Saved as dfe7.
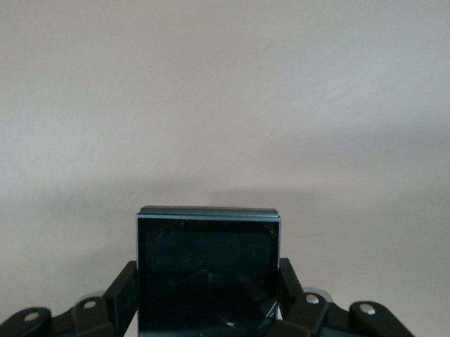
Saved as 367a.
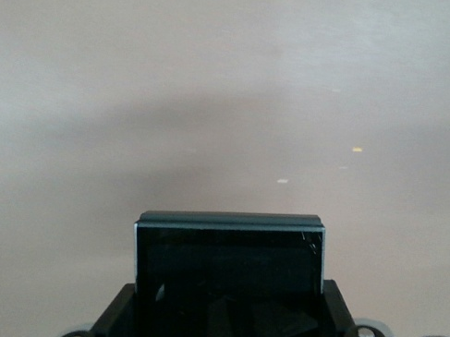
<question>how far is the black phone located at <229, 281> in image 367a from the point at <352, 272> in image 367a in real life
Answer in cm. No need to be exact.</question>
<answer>~30cm</answer>
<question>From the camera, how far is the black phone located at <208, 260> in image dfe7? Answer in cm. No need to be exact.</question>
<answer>~13cm</answer>
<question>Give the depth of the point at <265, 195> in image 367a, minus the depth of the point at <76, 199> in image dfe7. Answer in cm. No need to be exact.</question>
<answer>16cm</answer>
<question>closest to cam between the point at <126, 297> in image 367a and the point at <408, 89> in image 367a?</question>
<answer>The point at <126, 297> in image 367a</answer>
